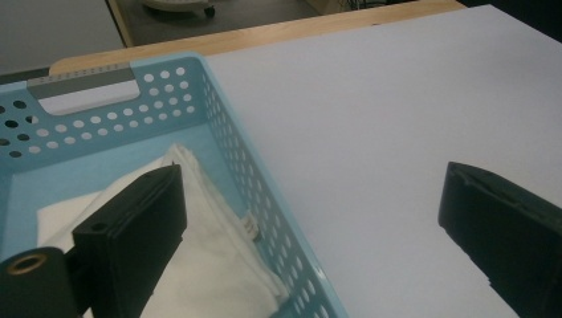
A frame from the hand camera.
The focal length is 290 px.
What's the depth to the cloth at pixel x=219, y=265? (Unit: centimeters) Number only.
20.5
How far back from the lens is the basket wall at pixel x=244, y=159? (Unit: centimeters) Number only.
22.2
What distance is pixel x=518, y=247 from the camera at? (Unit: centimeters) Number only.
6.5
what is distance of pixel x=271, y=188 to the camera
(Unit: centimeters) Number only.
18.6
Estimate depth: pixel x=342, y=164. (Unit: centimeters) Number only.
30.6
From where the camera is, is pixel x=199, y=29 the more distant one compared to pixel x=290, y=224?
Yes.
